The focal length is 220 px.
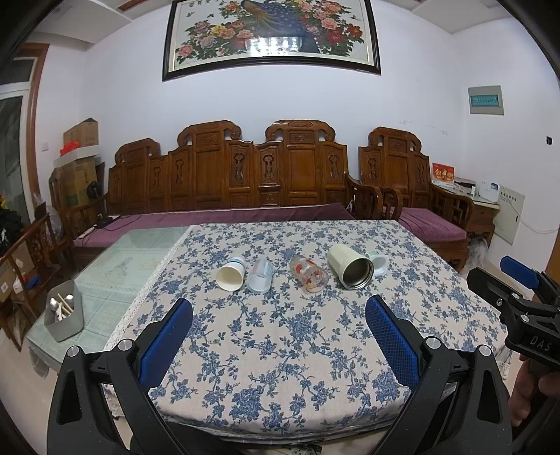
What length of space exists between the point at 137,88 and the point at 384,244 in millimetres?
2220

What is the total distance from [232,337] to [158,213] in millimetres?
1519

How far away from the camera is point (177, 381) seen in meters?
0.282

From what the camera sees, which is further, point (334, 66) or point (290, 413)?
point (334, 66)

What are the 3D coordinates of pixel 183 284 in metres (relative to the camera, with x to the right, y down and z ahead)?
(-0.268, 0.128, 0.546)

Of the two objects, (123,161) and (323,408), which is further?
(123,161)

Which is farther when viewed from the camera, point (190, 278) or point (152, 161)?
point (152, 161)

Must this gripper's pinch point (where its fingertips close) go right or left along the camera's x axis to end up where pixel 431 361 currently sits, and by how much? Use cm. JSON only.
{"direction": "right", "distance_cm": 5.6}

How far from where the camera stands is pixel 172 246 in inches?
29.74

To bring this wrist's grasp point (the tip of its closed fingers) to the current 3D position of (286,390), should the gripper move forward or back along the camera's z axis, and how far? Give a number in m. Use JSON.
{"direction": "forward", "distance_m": 0.154}

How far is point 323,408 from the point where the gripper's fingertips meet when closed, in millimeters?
265

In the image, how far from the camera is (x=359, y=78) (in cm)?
130.8

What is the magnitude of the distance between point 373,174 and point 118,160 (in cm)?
222.6

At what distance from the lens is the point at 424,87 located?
128.2 cm

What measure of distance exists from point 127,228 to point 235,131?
1.066 meters

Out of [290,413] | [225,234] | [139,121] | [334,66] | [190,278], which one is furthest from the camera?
[139,121]

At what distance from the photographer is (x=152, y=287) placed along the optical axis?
1.710 ft

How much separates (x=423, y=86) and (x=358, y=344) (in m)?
2.196

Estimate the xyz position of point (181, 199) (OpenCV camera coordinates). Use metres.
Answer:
(-0.783, -0.303, 1.564)

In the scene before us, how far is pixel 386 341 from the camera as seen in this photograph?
84 millimetres

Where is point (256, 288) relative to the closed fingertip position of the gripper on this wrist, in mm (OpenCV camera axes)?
(-58, 90, 388)

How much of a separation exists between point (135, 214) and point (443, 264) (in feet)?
6.902

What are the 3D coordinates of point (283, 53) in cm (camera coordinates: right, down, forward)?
(2.8, -144.0, 122.0)

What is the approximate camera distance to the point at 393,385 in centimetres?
26.5

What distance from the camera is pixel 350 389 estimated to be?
0.903ft

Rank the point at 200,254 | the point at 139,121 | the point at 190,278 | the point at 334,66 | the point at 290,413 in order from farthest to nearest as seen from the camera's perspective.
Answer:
the point at 139,121
the point at 334,66
the point at 200,254
the point at 190,278
the point at 290,413

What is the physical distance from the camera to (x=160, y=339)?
0.074 meters
